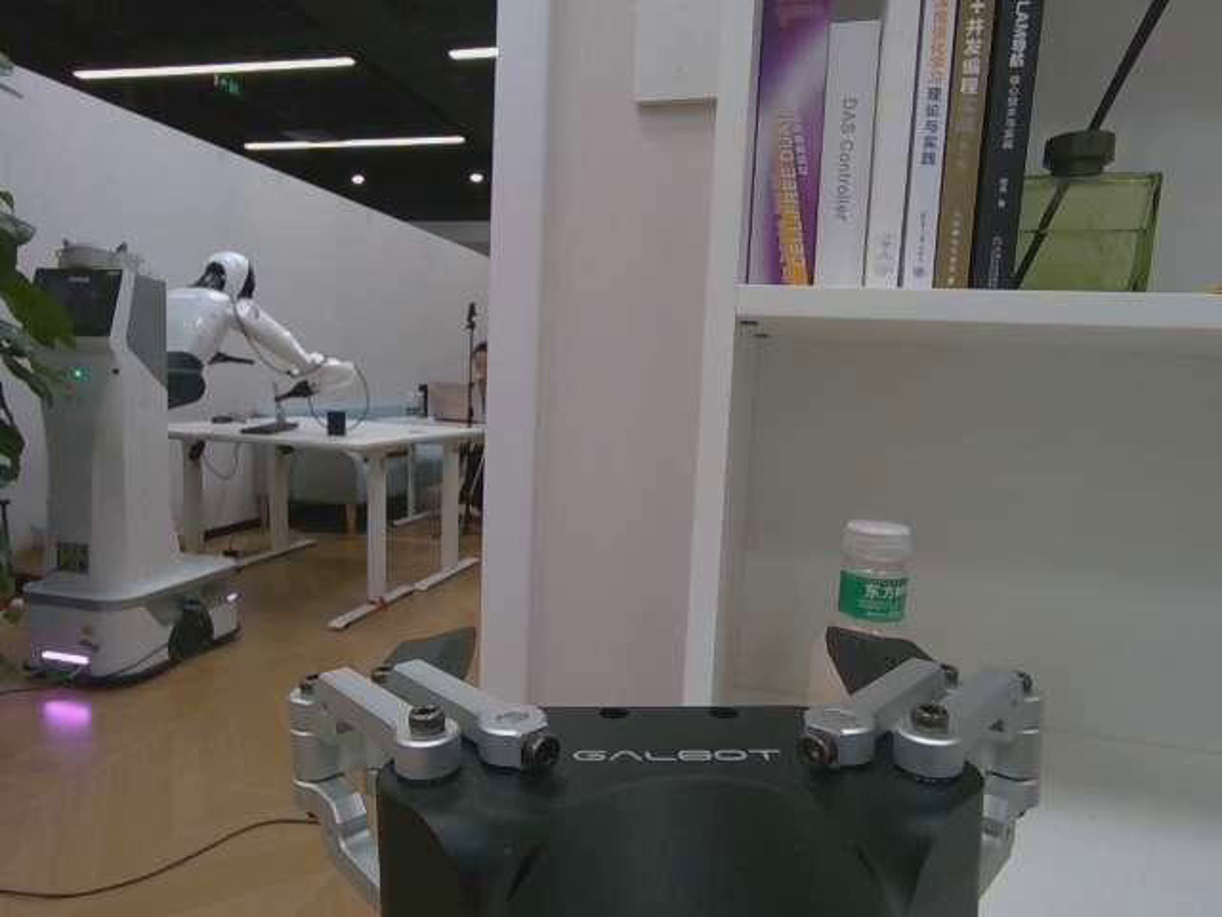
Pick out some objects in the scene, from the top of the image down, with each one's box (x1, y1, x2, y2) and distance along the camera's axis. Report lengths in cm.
white book: [865, 0, 922, 288]; 46.4 cm
white book: [813, 0, 880, 287]; 46.5 cm
white book: [901, 0, 957, 288]; 45.4 cm
purple book: [747, 0, 832, 285]; 47.4 cm
black book: [972, 0, 1044, 288]; 44.8 cm
brown book: [934, 0, 997, 288]; 44.3 cm
green glass bottle: [1018, 132, 1163, 292]; 49.1 cm
clear plastic bottle: [810, 520, 913, 701]; 45.8 cm

